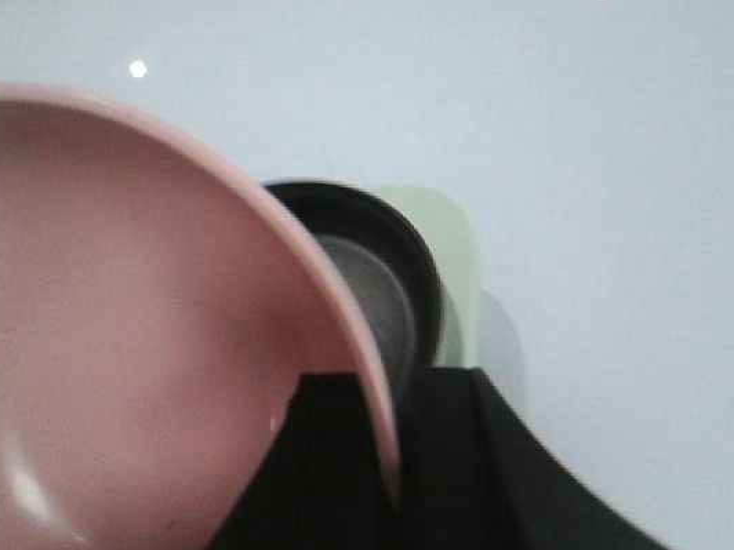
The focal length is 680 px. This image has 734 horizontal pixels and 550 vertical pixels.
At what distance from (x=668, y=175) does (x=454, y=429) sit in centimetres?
31.7

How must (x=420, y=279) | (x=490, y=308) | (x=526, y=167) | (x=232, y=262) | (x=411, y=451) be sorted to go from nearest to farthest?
(x=411, y=451) → (x=232, y=262) → (x=420, y=279) → (x=490, y=308) → (x=526, y=167)

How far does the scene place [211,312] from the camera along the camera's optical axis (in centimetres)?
14.7

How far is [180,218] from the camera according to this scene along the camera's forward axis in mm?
133

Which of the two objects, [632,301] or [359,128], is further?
[359,128]

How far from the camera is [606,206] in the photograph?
0.365m

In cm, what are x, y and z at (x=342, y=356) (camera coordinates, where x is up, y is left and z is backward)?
(-1.6, 0.5, -13.3)

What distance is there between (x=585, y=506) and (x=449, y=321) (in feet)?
0.697

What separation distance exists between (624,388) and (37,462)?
24.9cm

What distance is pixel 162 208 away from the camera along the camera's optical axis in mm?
133

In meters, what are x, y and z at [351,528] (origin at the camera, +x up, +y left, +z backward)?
(-0.028, 0.002, -0.078)

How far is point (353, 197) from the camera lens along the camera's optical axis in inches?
12.18

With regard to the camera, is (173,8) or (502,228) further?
(173,8)

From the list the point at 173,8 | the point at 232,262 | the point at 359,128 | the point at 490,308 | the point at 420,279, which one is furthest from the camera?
the point at 173,8

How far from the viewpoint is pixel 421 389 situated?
0.105 m

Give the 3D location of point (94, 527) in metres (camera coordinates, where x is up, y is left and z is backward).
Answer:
(-0.055, 0.060, -0.154)

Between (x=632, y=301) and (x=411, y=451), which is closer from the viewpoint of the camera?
(x=411, y=451)

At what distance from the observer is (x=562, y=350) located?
0.331 meters

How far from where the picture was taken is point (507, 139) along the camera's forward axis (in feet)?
1.321

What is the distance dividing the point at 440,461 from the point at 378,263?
217 mm

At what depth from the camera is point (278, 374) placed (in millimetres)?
147

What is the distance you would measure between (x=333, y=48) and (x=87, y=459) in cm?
38.7

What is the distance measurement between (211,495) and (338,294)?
6.6cm
